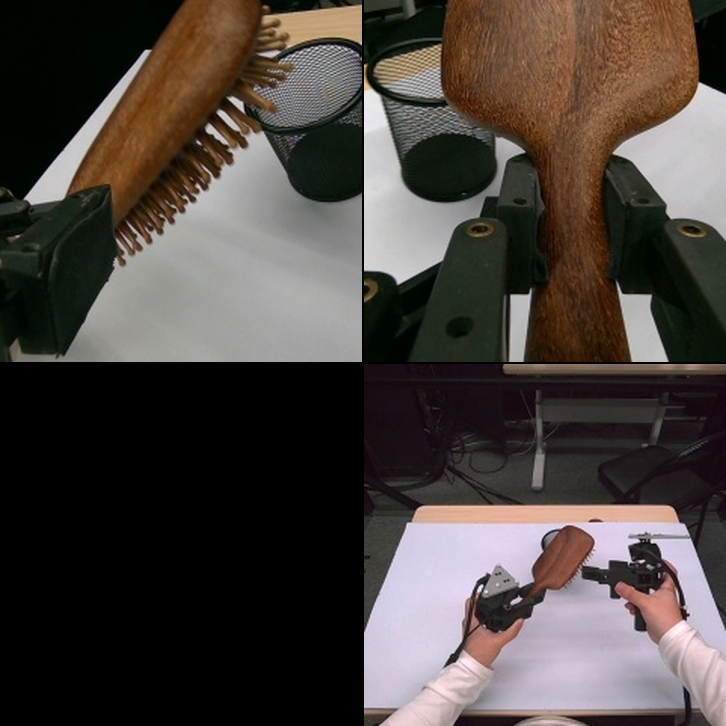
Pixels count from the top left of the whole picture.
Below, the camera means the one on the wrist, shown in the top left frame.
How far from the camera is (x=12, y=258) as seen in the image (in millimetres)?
64

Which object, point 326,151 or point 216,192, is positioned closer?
point 326,151

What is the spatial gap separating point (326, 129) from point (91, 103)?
53.25 inches

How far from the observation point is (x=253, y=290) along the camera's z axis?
261mm

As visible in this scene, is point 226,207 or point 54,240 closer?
point 54,240

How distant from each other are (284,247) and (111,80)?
136.2cm

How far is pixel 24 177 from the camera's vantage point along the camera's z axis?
4.273 feet

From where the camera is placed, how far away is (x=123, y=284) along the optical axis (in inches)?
13.43

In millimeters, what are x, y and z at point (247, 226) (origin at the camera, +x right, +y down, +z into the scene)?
(62, 42, 296)

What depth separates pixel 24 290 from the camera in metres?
0.065

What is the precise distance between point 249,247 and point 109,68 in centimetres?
134.2

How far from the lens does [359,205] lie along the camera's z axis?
24.8 centimetres

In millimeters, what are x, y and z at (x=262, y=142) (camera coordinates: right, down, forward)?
(88, -41, 342)

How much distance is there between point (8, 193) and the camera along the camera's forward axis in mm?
216

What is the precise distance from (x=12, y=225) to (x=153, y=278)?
0.510 feet

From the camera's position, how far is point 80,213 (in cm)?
7.6
